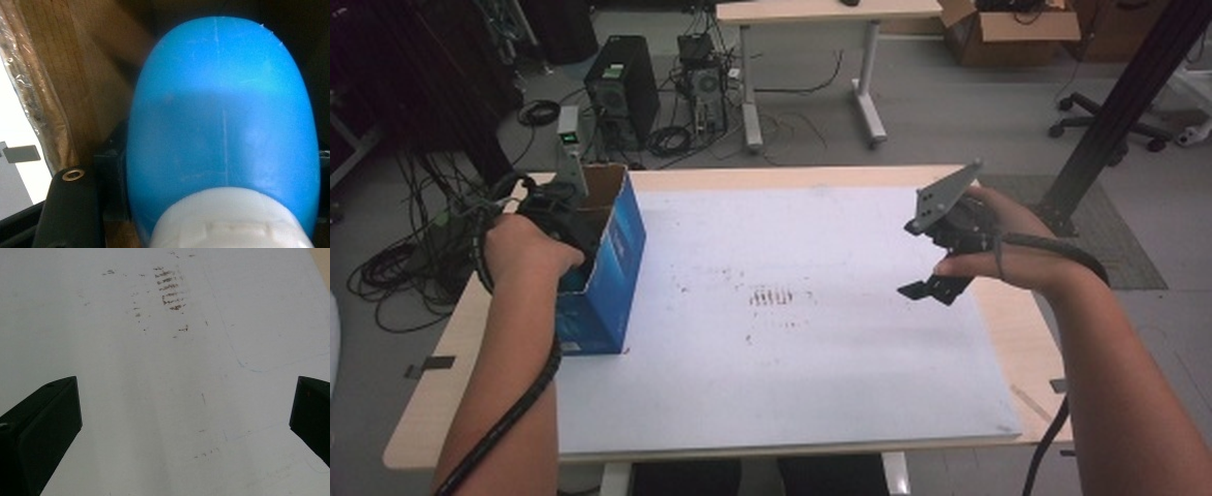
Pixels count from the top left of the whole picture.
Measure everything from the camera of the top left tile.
distance from the blue bottle seen at (x=224, y=124) to the spot at pixel (x=195, y=168): 1.6 cm
the blue bottle seen at (x=224, y=124) camera depth: 6.7 cm
deeper object, the spot at pixel (x=1, y=187) vs the spot at pixel (x=16, y=113): the spot at pixel (x=1, y=187)
direct distance the spot at pixel (x=212, y=168)–the spot at pixel (x=187, y=144): 1.1 cm
closer one (the spot at pixel (x=4, y=186), the spot at pixel (x=212, y=168)): the spot at pixel (x=212, y=168)
the spot at pixel (x=38, y=186)–the spot at pixel (x=16, y=113) distance: 10.1 cm
the spot at pixel (x=38, y=186) distance to camera: 30.8 cm
